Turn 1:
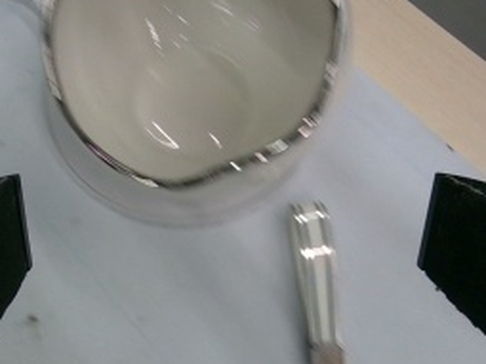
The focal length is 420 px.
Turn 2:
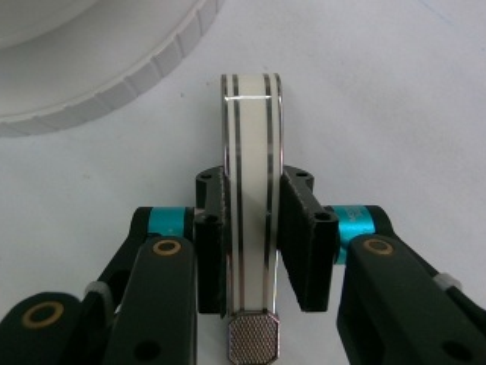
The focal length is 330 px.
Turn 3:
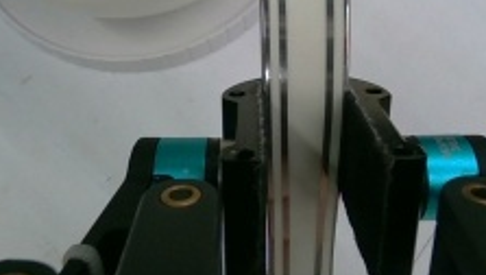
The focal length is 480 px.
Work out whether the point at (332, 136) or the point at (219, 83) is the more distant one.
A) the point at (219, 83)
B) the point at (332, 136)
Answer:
A)
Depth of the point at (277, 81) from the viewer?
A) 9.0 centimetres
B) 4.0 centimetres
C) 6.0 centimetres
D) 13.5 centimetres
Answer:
A)
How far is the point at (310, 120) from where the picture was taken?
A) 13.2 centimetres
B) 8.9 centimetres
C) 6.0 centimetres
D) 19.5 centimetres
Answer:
B)
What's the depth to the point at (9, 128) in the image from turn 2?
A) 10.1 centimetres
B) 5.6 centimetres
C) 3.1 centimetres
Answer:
A)
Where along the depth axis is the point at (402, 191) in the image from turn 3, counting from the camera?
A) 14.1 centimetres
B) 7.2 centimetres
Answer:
B)
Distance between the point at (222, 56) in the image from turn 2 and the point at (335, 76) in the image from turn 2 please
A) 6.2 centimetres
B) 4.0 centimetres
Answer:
B)
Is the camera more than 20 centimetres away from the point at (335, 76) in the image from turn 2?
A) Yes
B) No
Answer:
B)
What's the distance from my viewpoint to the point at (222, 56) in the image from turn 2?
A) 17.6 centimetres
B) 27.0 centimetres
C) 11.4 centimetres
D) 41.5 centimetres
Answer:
C)
